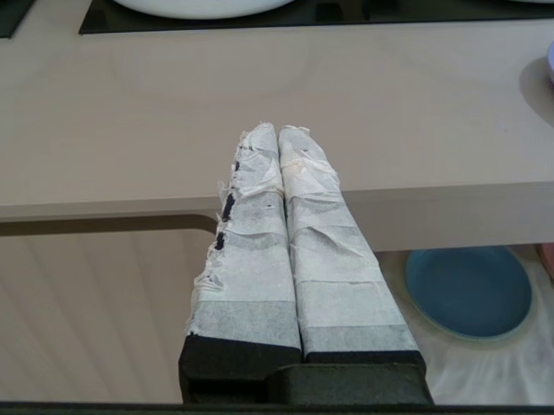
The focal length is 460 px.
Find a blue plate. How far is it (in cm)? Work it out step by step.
Location: (466, 283)
Endpoints: (411, 296), (531, 291)
Apparent span = √((531 − 411)² + (296 − 291)²) = 120 px
Physical span ≈ 18.7 cm
Distance = focal length × physical span ÷ apparent span = 460 × 18.7 ÷ 120 = 71.7 cm
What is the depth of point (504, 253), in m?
0.763
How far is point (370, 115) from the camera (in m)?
0.427
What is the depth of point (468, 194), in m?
0.368
